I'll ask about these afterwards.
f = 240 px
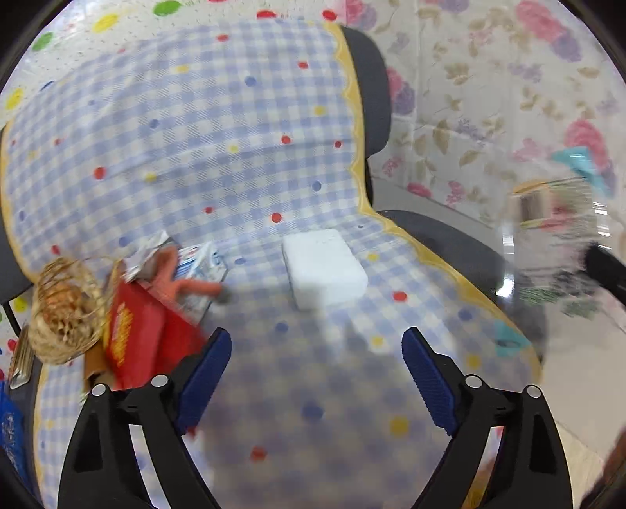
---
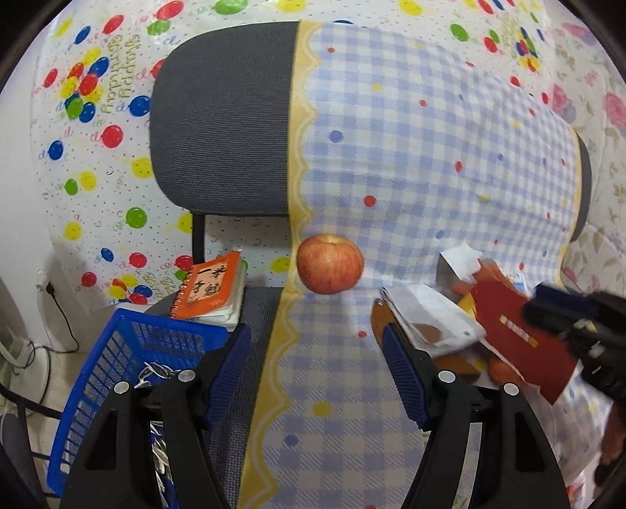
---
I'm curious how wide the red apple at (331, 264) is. Approximately 3.3 in.
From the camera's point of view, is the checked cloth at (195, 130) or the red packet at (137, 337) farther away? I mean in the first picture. The checked cloth.
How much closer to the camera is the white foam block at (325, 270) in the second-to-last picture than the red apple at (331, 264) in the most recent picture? 1.6 in.
